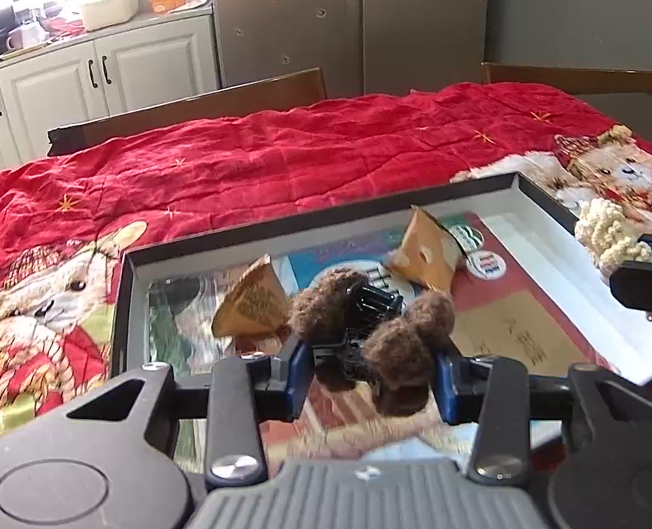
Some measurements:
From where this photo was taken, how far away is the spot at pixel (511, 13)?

128.5cm

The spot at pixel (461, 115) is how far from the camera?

53.8cm

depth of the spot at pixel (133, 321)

27.4cm

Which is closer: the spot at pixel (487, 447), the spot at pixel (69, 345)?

the spot at pixel (487, 447)

